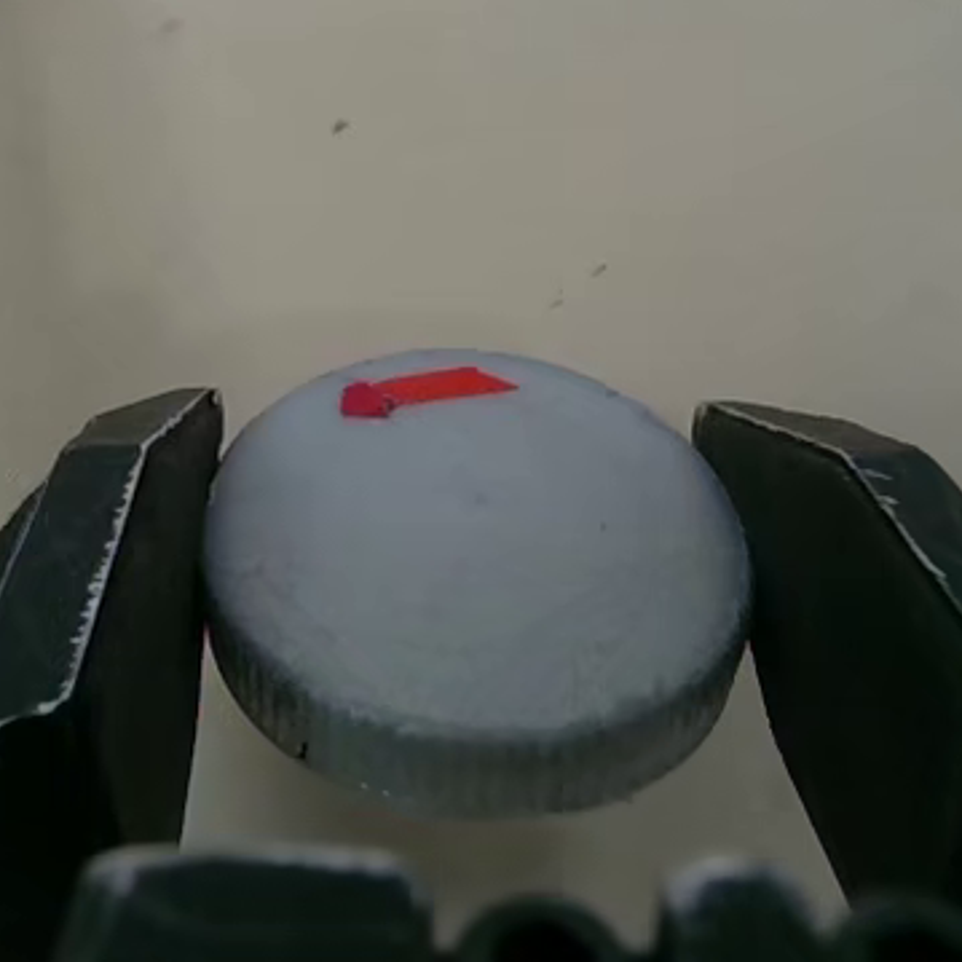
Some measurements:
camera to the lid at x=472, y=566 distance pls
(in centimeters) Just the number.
8.2
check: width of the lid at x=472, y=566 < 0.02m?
no
